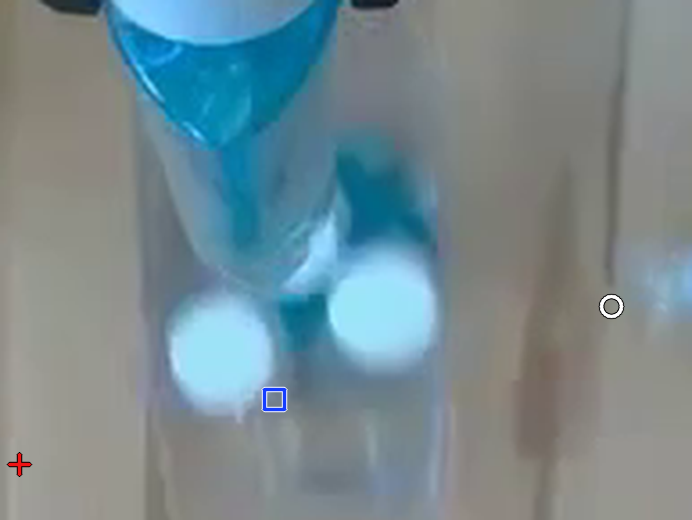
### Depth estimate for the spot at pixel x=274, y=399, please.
~0.347m

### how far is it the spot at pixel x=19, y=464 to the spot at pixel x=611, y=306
~0.184m

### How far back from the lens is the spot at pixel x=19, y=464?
~0.363m

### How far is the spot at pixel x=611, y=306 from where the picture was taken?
~0.328m

